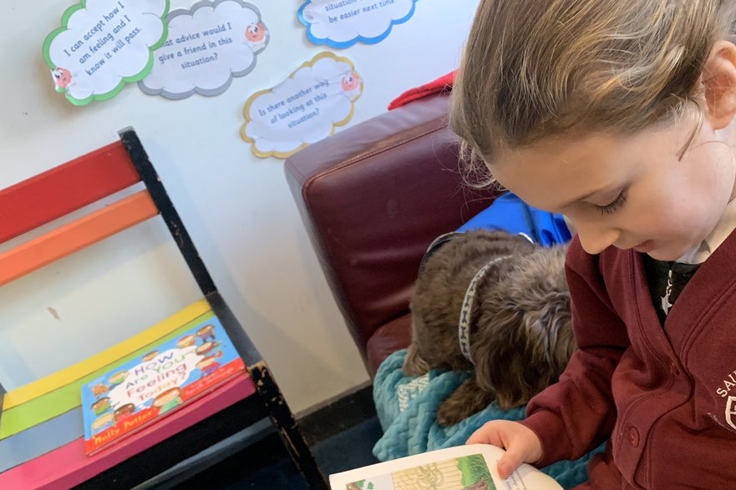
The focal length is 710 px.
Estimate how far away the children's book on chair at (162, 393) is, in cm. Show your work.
Endpoints: (83, 429), (234, 345)
Actual size ≈ 30.3 cm
Apparent size = √((234 − 83)² + (429 − 345)²) = 173 px
Distance from the camera = focal length × actual size / apparent size = 710 × 30.3 / 173 = 124.4 cm
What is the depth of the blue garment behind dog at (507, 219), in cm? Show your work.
Endpoints: (468, 220), (571, 237)
Actual size ≈ 20.8 cm
Apparent size = √((571 − 468)² + (237 − 220)²) = 104 px
Distance from the camera = focal length × actual size / apparent size = 710 × 20.8 / 104 = 142.0 cm
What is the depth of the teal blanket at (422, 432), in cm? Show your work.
Endpoints: (372, 391), (585, 480)
Actual size ≈ 40.6 cm
Apparent size = √((585 − 372)² + (480 − 391)²) = 231 px
Distance from the camera = focal length × actual size / apparent size = 710 × 40.6 / 231 = 124.8 cm
